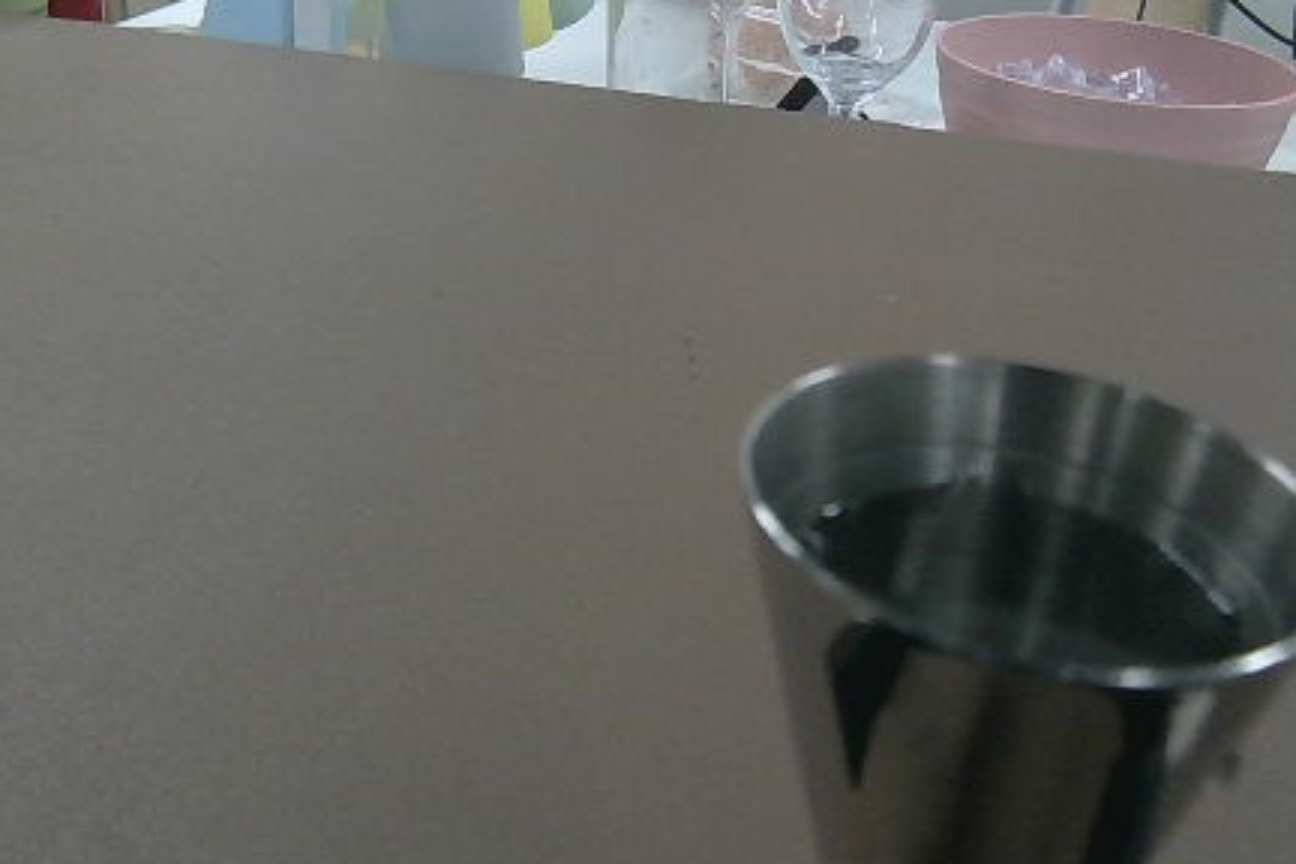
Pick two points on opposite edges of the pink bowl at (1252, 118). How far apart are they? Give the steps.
True size ≈ 17.9 cm
Opposite edges: (938, 63), (1295, 107)
Size in pixels = √((1295 - 938)² + (107 - 63)²) = 360 px
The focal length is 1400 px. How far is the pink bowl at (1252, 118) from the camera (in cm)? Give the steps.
Distance = focal length × true size / size in pixels = 1400 × 17.9 / 360 = 69.6 cm
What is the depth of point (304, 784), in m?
0.23
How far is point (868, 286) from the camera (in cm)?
43.8
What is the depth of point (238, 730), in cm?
24.3
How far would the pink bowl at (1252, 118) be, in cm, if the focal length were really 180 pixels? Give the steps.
Distance = focal length × true size / size in pixels = 180 × 17.9 / 360 = 8.9 cm
